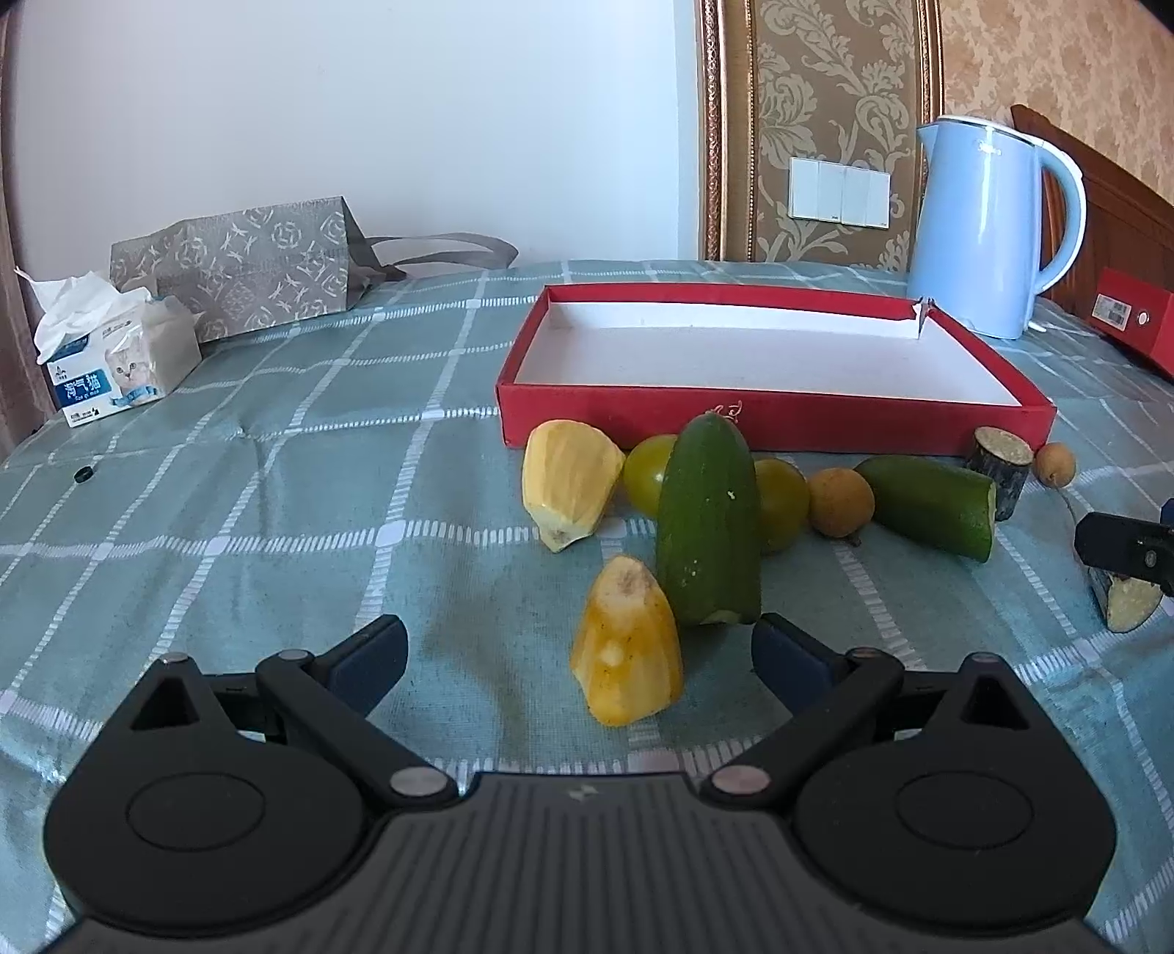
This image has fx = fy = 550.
Q1. What does the green cucumber near (706, 514) measure across?
A. 0.6 inches
B. 1.3 inches
A1. B. 1.3 inches

Q2. Determine whether the green cucumber near (706, 514) or the yellow fruit chunk near (625, 654) is closer to the camera.
A. the yellow fruit chunk
B. the green cucumber
A2. A. the yellow fruit chunk

Q3. From the camera, how far is the red box near (808, 369)?
A. 6.5 inches
B. 13.2 inches
C. 3.2 inches
D. 1.6 inches
A3. B. 13.2 inches

